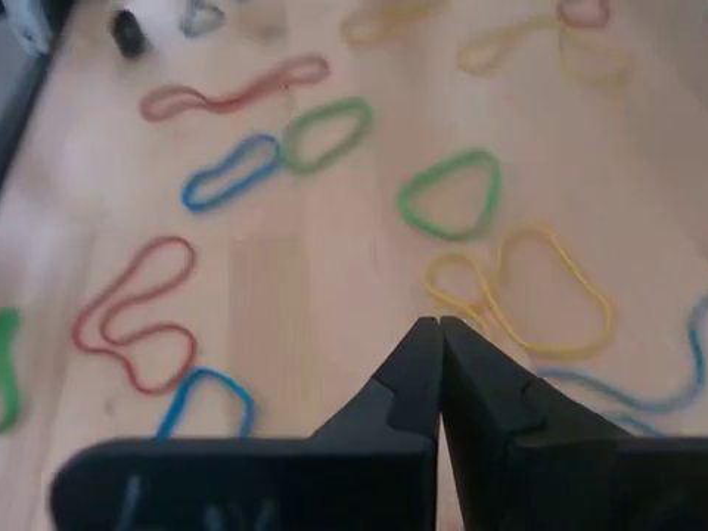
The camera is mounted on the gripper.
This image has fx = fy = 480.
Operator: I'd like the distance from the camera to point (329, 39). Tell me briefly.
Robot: Close to 38.3 cm.
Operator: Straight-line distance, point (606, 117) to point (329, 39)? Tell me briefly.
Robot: Just about 22.4 cm.
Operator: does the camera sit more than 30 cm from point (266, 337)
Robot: nope
